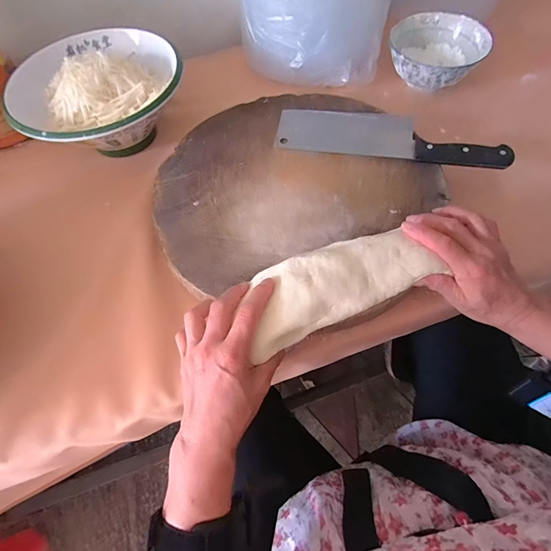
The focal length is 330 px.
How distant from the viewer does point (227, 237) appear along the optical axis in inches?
14.91

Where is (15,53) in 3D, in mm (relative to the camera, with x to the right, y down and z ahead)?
(-415, -355, 522)

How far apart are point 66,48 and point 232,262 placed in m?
0.447

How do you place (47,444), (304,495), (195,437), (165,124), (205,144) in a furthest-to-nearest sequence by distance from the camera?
(165,124), (205,144), (304,495), (47,444), (195,437)

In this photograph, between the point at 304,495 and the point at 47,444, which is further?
the point at 304,495

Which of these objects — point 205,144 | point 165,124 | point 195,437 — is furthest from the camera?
point 165,124

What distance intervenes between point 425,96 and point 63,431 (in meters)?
0.653

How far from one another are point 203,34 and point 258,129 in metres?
0.332

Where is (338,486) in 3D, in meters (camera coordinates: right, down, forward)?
(0.073, 0.245, 0.380)

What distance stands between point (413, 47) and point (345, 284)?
0.501 m

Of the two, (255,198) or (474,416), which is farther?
(474,416)

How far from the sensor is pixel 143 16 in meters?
0.584

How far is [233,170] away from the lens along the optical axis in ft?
1.409

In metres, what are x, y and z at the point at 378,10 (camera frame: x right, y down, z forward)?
(0.160, -0.409, 0.506)

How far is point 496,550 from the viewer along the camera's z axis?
0.649 ft

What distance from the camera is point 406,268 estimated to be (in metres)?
0.313

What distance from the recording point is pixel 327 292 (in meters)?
0.300

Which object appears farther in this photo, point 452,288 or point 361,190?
point 361,190

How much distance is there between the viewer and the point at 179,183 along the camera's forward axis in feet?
1.378

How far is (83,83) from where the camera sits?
0.419 meters

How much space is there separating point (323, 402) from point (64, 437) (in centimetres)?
78.4

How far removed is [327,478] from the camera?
0.394 metres

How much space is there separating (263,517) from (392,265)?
0.821 feet
